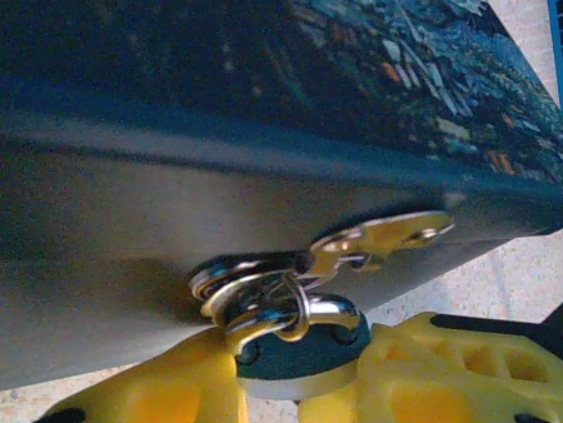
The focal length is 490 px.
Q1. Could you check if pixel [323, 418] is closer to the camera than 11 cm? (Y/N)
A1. Y

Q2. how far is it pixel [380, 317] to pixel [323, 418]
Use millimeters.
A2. 192 mm

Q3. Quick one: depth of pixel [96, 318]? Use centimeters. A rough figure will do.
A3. 8 cm

